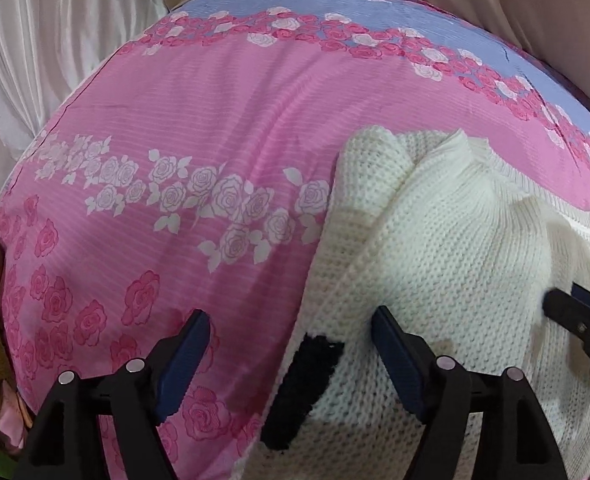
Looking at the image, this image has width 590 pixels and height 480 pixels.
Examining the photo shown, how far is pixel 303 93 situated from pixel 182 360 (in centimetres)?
20.5

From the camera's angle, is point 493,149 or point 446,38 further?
point 446,38

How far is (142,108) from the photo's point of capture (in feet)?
0.679

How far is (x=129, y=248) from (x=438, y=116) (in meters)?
0.263

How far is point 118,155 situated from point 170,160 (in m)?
0.062

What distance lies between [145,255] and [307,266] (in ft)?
0.339

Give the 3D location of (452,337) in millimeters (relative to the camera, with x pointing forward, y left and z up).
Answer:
(102, -74, -45)

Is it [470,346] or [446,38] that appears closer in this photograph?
[470,346]

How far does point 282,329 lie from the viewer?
132mm

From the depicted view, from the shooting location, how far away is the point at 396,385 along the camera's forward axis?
79 mm

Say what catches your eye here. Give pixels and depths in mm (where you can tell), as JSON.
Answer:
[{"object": "pink rose-print sheet", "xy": [203, 123], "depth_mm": 189}, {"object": "cream knitted sweater", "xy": [440, 253], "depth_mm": 119}, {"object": "blue band", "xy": [375, 7]}]

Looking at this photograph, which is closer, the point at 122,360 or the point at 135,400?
the point at 135,400

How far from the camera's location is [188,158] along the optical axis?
0.579ft

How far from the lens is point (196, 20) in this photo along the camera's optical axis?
0.948 ft

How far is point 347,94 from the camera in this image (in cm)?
19.5

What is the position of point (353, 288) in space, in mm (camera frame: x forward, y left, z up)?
(104, -24, -19)

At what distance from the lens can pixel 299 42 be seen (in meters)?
0.232

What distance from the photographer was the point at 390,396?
9.0 centimetres
